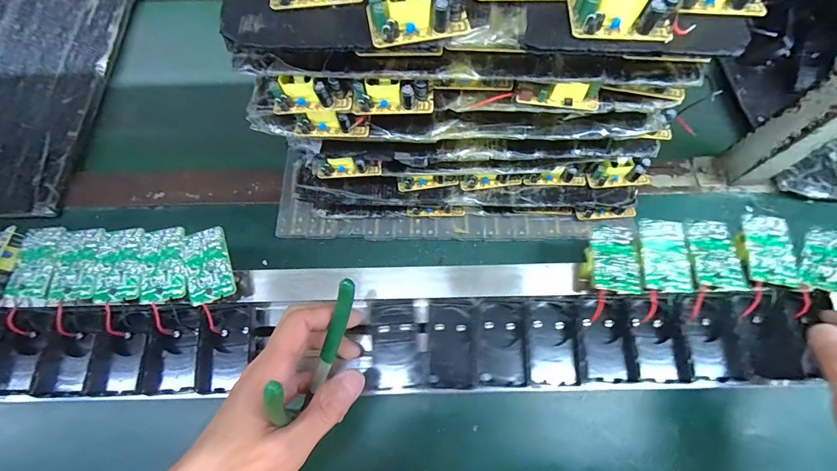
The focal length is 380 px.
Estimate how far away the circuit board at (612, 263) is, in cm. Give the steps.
Opposite edges: (617, 225), (617, 293)
Physical span ≈ 5.8 cm
Apparent span = 293 - 225 = 68 px
Distance = focal length × physical span / apparent span = 380 × 5.8 / 68 = 32.4 cm
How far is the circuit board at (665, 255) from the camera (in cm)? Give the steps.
Opposite edges: (661, 219), (669, 292)
Physical span ≈ 6.3 cm
Apparent span = √((669 - 661)² + (292 - 219)²) = 73 px
Distance = focal length × physical span / apparent span = 380 × 6.3 / 73 = 32.8 cm
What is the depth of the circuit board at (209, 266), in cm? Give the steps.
Opposite edges: (198, 231), (214, 301)
Physical span ≈ 6.2 cm
Apparent span = √((214 - 198)² + (301 - 231)²) = 72 px
Distance = focal length × physical span / apparent span = 380 × 6.2 / 72 = 32.7 cm
